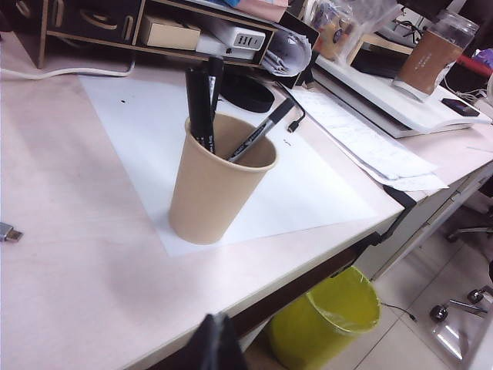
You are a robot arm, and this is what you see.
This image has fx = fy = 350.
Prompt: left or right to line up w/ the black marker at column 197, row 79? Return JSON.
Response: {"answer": "left"}

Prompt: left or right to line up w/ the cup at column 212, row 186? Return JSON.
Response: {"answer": "left"}

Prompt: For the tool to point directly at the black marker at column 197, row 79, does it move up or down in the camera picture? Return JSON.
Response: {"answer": "up"}

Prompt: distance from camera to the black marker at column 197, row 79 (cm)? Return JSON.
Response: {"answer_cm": 22.4}

